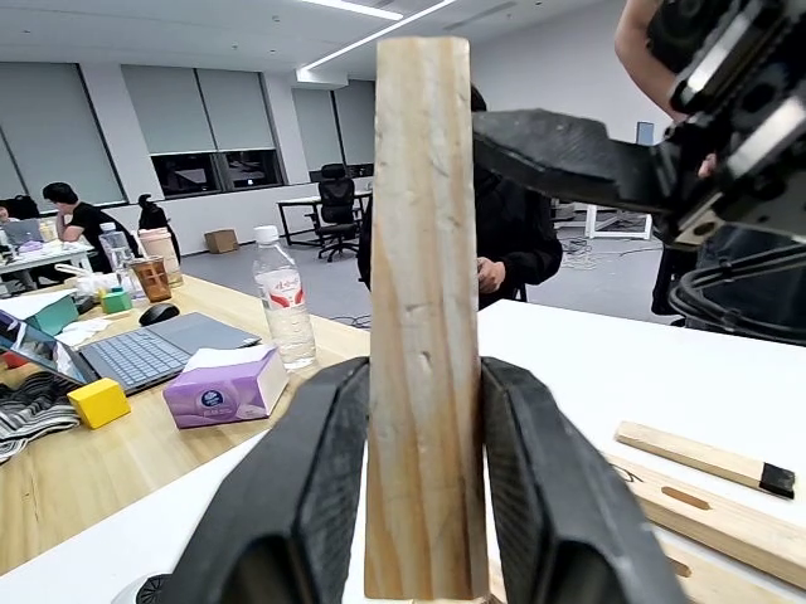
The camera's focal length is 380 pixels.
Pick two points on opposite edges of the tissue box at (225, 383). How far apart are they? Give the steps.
Physical span ≈ 10.0 cm
Edges: (221, 352), (230, 422)
Span in the image = √((230 − 221)² + (422 − 352)²) = 71 px
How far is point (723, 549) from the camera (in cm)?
25.8
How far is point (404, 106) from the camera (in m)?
0.097
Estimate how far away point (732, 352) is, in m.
0.500
